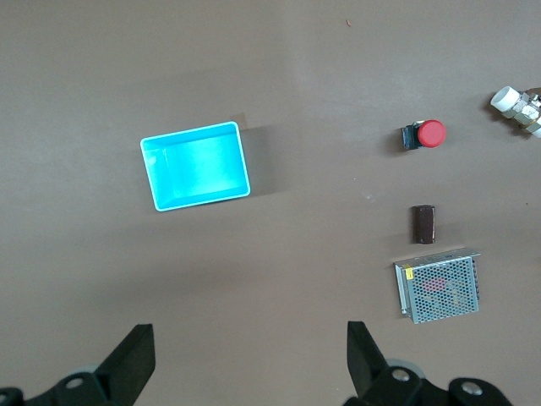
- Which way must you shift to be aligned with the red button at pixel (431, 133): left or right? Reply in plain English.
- Relative to my fingers, the red button at pixel (431, 133) is on my right.
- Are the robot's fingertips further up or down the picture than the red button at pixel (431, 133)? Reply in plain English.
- The robot's fingertips are further down in the picture.
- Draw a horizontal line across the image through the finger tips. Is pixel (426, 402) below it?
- Yes.
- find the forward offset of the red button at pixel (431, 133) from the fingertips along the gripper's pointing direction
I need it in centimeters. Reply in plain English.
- The fingertips would come level with the red button at pixel (431, 133) after a forward move of 31.3 cm.
